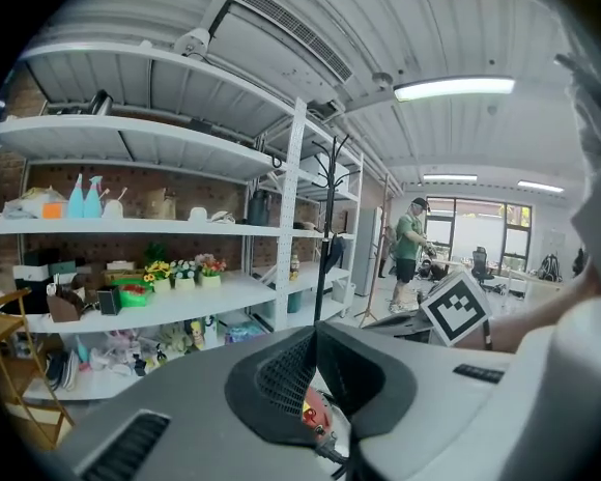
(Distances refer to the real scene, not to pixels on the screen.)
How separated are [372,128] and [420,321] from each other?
3.078 m

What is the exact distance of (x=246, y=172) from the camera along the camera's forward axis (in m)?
1.097

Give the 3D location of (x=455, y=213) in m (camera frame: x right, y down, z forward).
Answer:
(4.757, -0.935, 3.531)

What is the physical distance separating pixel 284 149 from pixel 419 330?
180.9 centimetres

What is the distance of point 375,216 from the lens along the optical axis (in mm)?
2303

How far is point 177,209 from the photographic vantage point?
42.60 inches

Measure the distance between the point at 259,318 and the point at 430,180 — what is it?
5634 millimetres

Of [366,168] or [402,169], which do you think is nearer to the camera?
[366,168]

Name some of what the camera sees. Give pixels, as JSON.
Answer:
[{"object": "red vacuum cleaner", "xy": [313, 411]}]

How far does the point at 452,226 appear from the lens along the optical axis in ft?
11.842

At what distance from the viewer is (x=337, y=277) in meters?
1.557

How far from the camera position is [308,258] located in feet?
7.180

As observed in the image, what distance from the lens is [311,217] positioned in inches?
84.05

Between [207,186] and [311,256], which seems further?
[311,256]

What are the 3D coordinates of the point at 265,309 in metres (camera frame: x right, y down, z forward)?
(-0.335, 0.649, 1.389)

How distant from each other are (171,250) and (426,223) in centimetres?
600.2

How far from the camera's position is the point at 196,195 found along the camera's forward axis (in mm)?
1165

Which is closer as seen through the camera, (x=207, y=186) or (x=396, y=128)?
(x=207, y=186)
